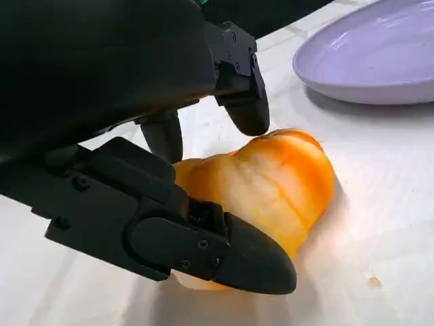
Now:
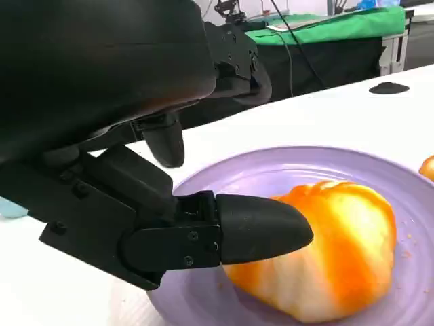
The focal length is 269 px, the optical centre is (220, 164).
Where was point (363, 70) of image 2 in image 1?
out of view
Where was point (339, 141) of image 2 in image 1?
out of view
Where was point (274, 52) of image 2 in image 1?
out of view
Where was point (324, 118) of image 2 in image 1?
out of view
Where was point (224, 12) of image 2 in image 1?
out of view
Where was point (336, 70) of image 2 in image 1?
out of view
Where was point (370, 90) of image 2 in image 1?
out of view
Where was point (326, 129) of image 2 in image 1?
out of view
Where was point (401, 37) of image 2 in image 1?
out of view
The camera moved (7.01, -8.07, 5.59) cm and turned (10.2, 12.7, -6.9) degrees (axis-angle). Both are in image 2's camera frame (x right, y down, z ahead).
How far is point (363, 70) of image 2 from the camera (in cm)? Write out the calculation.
Same point in image 1: out of view, so can't triangulate
Depth by eye ≈ 74.6 cm
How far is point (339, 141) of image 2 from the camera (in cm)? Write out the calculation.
Same point in image 1: out of view, so can't triangulate
Depth by eye ≈ 31.9 cm
